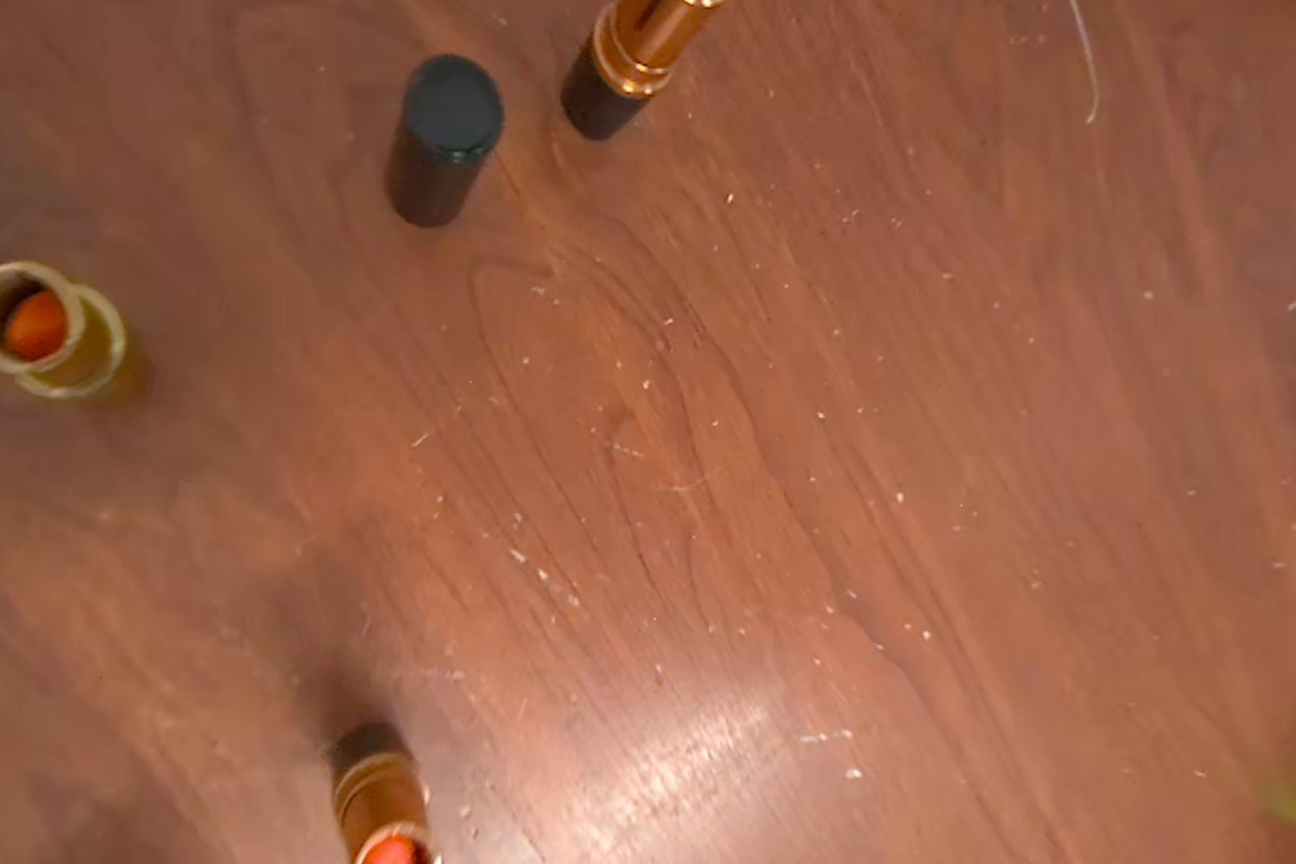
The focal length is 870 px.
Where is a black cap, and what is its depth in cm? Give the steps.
Pixel: (450, 124)
Opposite edges: (397, 130), (490, 152)
Span in the image = √((490 − 397)² + (152 − 130)²) = 96 px
Actual span ≈ 1.9 cm
Depth = focal length × actual span ÷ span in the image = 870 × 1.9 ÷ 96 = 17.2 cm
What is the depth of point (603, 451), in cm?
23.9
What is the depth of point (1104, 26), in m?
0.297
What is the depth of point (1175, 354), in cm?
31.6
